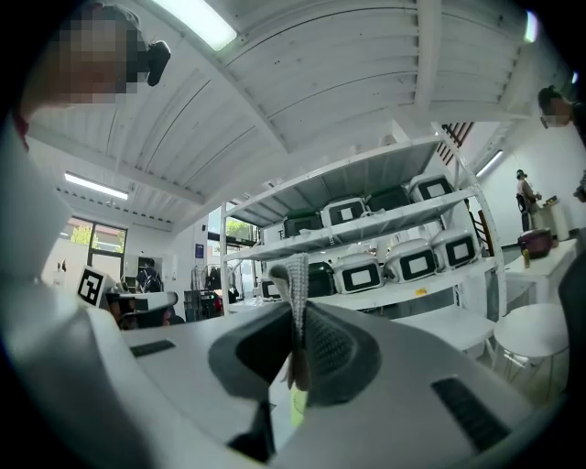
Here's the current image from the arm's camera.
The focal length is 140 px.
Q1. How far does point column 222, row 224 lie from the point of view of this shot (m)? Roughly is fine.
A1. 1.22

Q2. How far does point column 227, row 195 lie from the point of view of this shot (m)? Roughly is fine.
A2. 2.24

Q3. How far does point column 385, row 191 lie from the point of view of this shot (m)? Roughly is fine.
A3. 0.81

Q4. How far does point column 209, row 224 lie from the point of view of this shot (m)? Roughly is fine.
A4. 4.32

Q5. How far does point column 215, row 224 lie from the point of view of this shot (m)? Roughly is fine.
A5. 4.54

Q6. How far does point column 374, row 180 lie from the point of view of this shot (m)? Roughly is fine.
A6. 1.10

